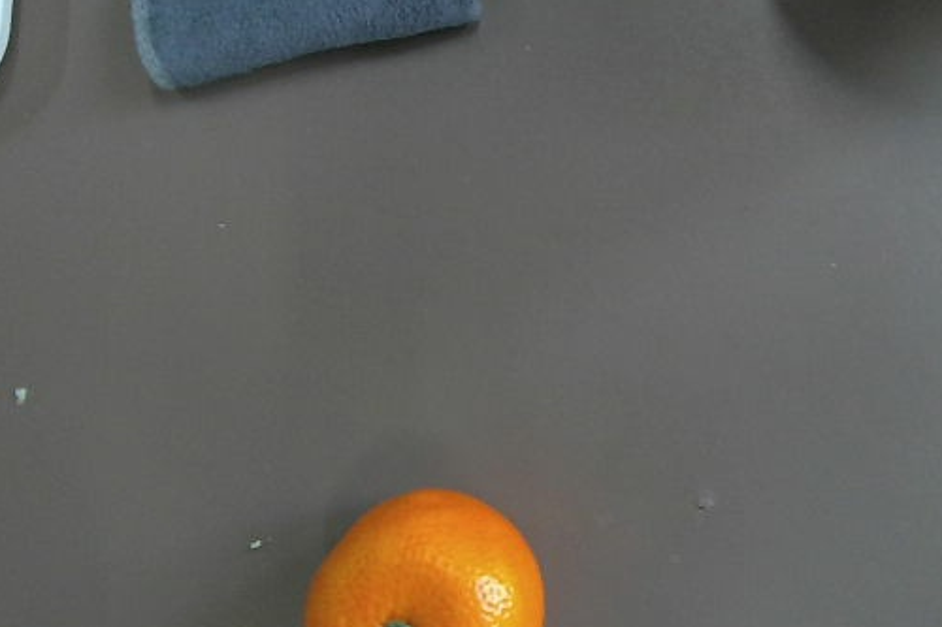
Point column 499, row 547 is 40 mm above the table.
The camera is 301 mm above the table.
